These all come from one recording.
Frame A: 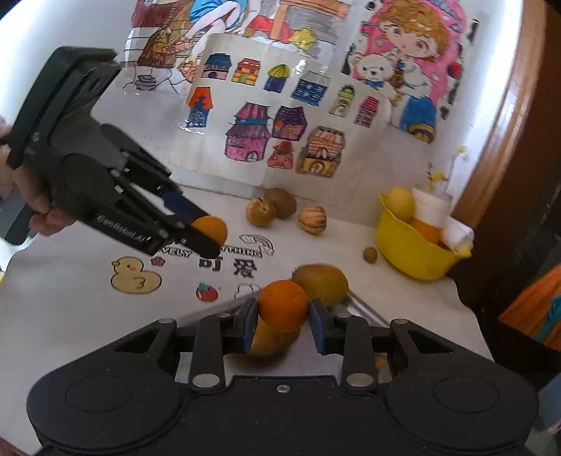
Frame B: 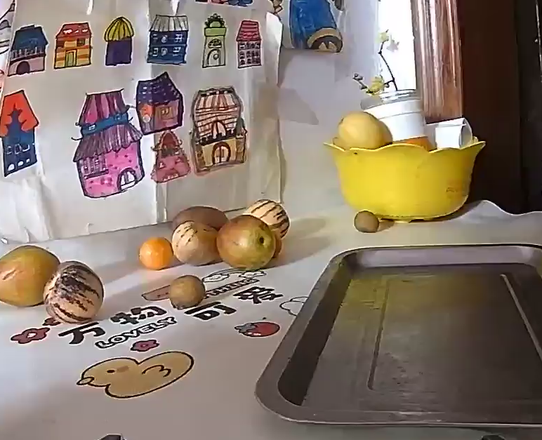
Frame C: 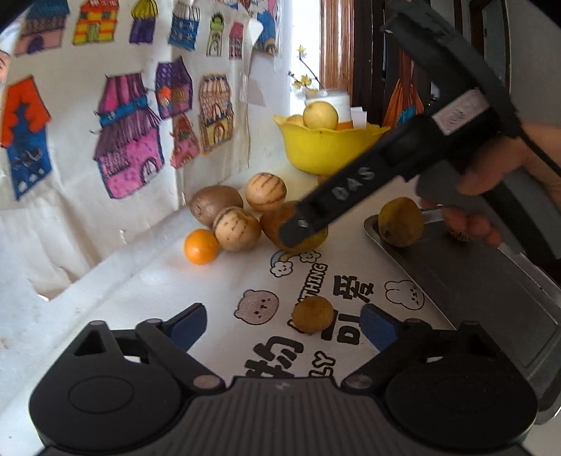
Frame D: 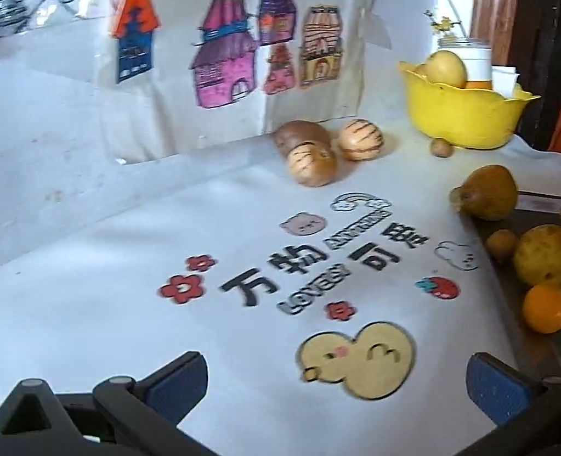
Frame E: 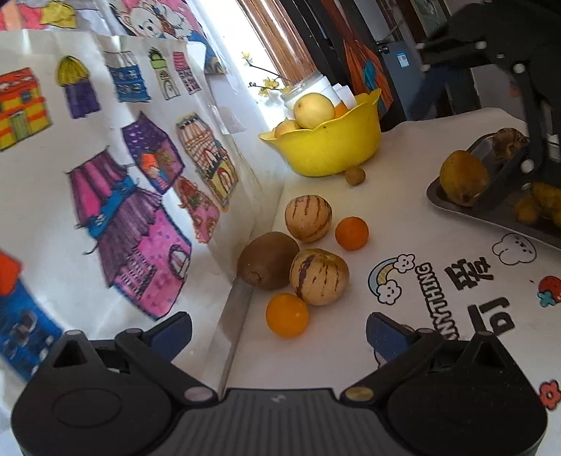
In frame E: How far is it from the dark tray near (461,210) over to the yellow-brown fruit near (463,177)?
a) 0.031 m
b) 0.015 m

a

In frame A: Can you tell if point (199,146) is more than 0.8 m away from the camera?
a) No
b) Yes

a

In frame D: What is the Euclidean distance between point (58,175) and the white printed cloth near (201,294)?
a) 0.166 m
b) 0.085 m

a

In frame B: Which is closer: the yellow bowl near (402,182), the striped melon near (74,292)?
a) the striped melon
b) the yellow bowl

a

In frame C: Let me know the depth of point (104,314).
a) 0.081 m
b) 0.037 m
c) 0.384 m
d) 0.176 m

d

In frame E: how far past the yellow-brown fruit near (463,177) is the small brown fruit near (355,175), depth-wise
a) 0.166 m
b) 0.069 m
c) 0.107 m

a

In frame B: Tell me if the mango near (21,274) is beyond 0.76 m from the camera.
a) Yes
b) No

b

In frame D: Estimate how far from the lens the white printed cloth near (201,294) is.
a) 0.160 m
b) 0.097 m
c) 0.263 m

c

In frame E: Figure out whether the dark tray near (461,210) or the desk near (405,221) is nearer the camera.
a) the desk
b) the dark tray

b

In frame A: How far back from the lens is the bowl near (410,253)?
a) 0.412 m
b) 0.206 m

a

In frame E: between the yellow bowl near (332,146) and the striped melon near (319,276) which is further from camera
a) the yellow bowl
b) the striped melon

a

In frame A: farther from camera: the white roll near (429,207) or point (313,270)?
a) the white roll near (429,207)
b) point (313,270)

a

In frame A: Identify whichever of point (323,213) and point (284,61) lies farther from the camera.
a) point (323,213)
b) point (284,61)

a

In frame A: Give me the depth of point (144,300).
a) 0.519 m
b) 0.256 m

b

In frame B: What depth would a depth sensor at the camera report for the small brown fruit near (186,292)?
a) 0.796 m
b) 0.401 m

b

